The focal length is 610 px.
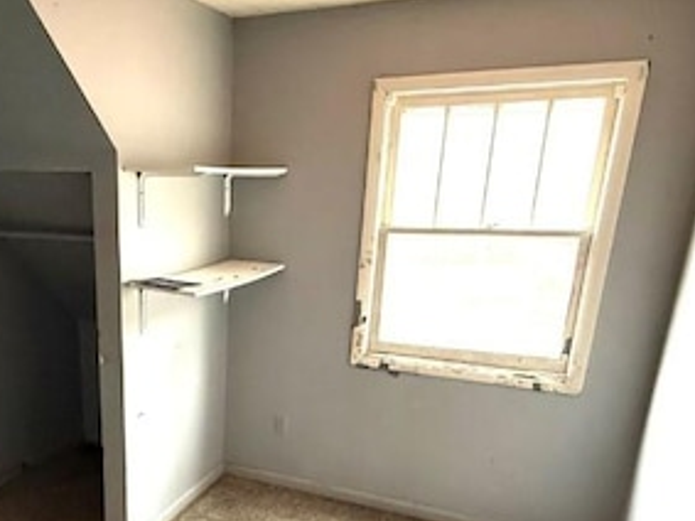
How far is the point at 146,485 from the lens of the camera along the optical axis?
8.15 ft

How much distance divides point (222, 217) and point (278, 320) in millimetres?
583

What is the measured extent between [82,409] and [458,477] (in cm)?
221

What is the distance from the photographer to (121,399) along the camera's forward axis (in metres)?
2.29

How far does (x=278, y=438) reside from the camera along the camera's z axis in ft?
10.4

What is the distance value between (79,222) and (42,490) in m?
1.45

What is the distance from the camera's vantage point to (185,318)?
2.74m

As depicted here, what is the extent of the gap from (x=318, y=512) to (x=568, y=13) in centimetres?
230

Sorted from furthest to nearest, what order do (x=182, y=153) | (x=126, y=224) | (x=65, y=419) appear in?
(x=65, y=419), (x=182, y=153), (x=126, y=224)

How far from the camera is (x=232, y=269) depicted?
9.35ft

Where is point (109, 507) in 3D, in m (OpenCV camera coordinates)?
(-1.02, 1.06, 2.36)

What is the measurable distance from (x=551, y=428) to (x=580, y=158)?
1.12 meters

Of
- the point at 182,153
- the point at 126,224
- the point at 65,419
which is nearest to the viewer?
the point at 126,224

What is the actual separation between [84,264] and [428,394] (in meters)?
1.75

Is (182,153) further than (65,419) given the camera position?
No

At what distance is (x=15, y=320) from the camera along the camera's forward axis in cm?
290

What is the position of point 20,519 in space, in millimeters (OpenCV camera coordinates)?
(-1552, 1227, 2507)

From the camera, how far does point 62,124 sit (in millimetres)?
2152

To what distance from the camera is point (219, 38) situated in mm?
2946

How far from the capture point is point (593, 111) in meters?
2.83

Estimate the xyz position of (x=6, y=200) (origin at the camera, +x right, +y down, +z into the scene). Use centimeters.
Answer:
(-150, -28, 254)

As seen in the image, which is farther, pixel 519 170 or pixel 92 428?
pixel 92 428

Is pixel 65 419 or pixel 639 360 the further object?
pixel 65 419
